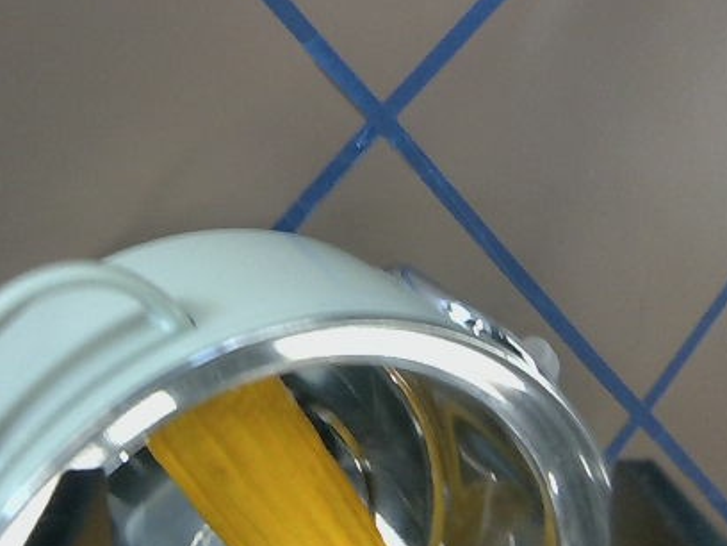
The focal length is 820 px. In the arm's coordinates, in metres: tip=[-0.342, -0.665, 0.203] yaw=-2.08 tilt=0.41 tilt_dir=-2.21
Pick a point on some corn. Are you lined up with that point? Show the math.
Corn: at (275, 507)
Where the gripper would land: (240, 371)
Offset right in the image ~ 0.026 m
Offset up in the image ~ -0.067 m
Image right, in the arm's axes = (cos(yaw), sin(yaw)) = (cos(-2.08), sin(-2.08)) = (-0.487, -0.873)
Image up, in the arm's axes = (-sin(yaw), cos(yaw)) = (0.873, -0.487)
Move = offset right * image right + offset up * image up = 0.026 * (-0.487, -0.873) + (-0.067) * (0.873, -0.487) = (-0.071, 0.010) m
Goal = tip + move = (-0.342, -0.665) + (-0.071, 0.010) = (-0.413, -0.655) m
Distance to move = sqrt((-0.071)**2 + 0.010**2) = 0.072 m
Lined up (within 0.02 m)? 0.072 >= 0.02, so no
